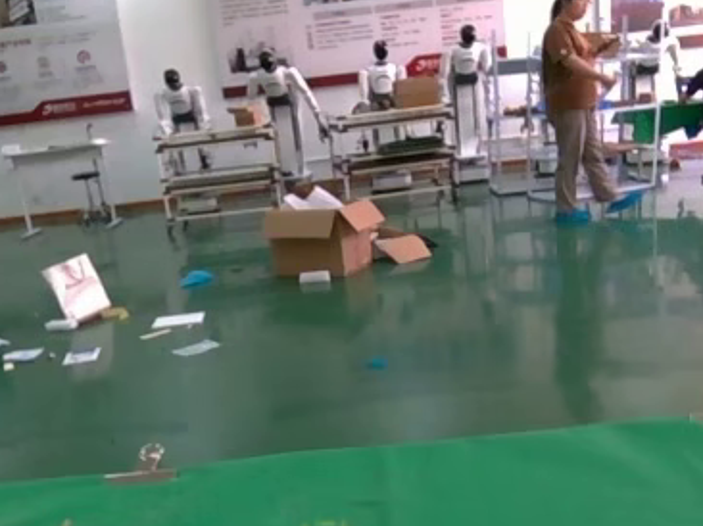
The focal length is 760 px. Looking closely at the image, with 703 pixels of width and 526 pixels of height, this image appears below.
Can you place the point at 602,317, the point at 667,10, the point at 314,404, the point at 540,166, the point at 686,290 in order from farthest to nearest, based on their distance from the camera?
the point at 540,166 → the point at 667,10 → the point at 686,290 → the point at 602,317 → the point at 314,404

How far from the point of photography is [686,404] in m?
2.522

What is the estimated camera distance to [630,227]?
5177mm

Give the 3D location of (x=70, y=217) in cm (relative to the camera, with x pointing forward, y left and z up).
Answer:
(689.6, 256.8, 40.5)

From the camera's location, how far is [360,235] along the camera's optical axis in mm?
4448

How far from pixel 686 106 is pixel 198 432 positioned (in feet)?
17.041

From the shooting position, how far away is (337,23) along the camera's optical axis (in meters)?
6.470

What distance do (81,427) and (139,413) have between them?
0.216 m

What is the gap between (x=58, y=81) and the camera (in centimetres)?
653.8

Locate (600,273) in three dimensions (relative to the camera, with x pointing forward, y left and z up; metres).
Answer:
(4.175, -1.373, -0.063)

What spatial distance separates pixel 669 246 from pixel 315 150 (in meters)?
3.261

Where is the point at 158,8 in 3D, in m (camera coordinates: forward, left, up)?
(6.396, 1.599, 2.094)

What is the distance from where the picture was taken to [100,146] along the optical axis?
6.616m

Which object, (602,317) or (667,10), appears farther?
(667,10)

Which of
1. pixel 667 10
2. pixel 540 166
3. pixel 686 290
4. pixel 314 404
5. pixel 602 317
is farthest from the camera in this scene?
pixel 540 166

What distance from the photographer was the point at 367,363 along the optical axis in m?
3.148

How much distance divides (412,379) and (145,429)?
3.383 feet

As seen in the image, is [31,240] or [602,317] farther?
[31,240]

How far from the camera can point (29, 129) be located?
259.71 inches

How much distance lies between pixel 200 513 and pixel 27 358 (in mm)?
3279

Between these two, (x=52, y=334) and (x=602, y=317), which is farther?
(x=52, y=334)

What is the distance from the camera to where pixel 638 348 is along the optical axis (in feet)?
9.982

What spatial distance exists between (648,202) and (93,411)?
472.2 cm
